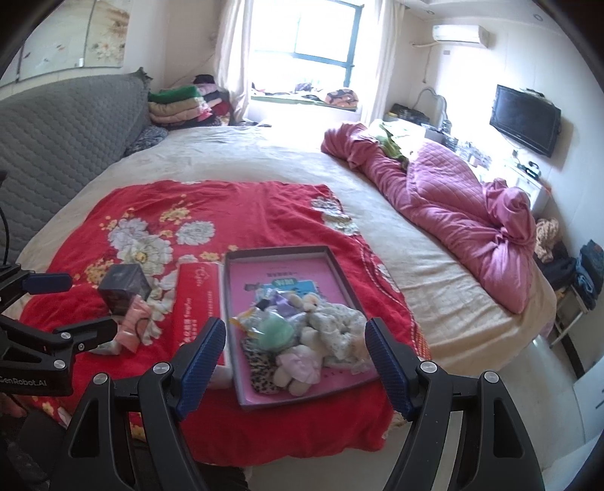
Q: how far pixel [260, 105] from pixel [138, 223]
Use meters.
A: The distance is about 2.603 m.
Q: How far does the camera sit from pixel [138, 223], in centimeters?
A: Roughly 56.0 cm.
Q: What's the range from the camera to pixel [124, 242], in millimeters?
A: Somewhere near 495 mm.
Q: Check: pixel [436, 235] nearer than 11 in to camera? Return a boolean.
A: False
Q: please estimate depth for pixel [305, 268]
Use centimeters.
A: Around 49.5 cm.
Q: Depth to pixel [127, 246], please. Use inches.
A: I'd say 19.2 in.
